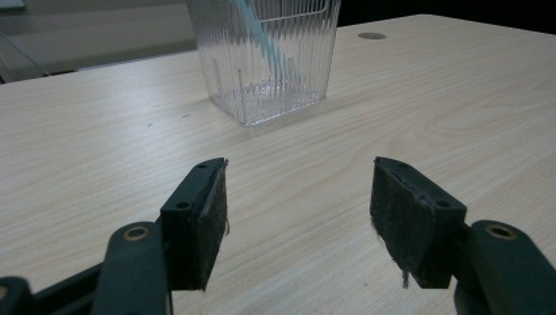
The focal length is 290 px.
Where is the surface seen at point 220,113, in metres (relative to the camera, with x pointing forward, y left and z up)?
(0.271, 0.054, 0.042)

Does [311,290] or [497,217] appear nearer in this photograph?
[311,290]

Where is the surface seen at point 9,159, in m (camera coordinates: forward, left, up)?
(0.215, 0.205, -0.001)

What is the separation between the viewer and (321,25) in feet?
0.785

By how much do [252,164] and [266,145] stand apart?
26 mm

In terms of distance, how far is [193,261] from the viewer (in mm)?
70

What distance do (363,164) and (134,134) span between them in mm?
190

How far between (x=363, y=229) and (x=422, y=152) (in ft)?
0.315

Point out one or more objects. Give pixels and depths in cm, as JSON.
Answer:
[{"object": "cup", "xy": [265, 55], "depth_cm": 22.3}]

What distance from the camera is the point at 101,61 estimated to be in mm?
1324

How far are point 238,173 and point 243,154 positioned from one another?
2.4cm

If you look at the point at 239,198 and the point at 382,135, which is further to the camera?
the point at 382,135

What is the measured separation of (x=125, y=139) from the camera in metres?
0.237

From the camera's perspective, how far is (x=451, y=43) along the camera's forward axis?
1.503 ft

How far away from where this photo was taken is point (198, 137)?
23.8cm

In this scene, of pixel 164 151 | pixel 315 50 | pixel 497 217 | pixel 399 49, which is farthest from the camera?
pixel 399 49

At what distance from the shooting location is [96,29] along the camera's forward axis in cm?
124.9

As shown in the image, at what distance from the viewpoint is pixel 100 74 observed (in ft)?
1.185
